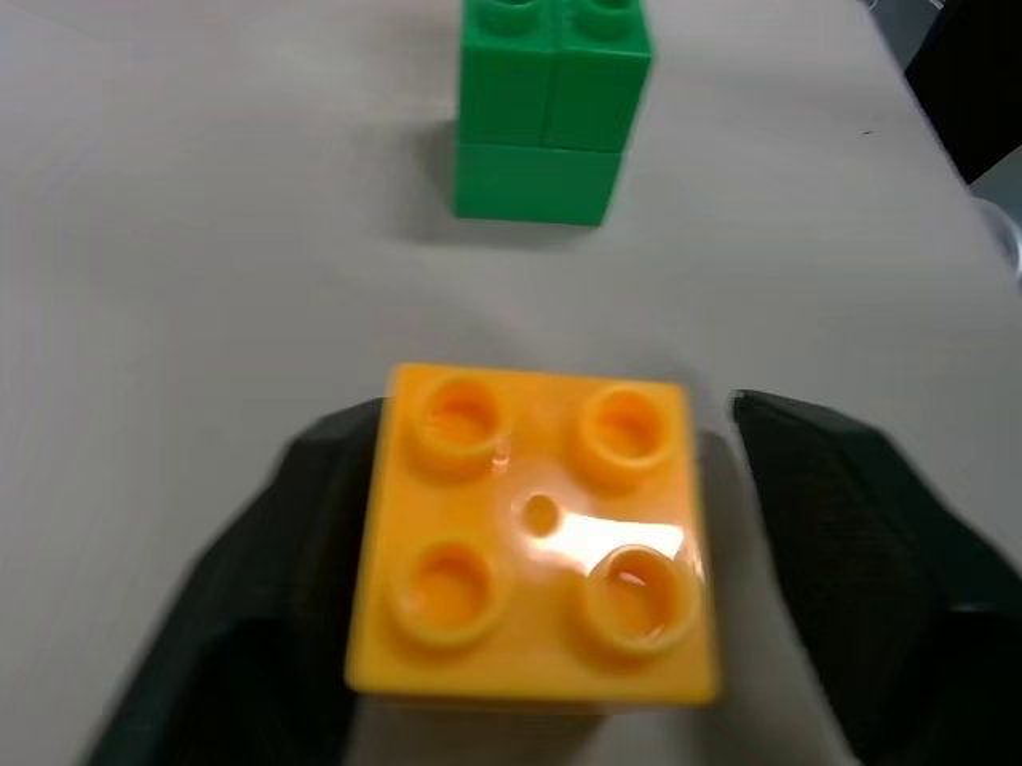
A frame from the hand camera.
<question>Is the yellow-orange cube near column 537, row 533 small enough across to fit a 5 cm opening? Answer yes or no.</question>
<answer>yes</answer>
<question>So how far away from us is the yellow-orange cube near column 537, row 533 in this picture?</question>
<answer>about 2.7 in</answer>
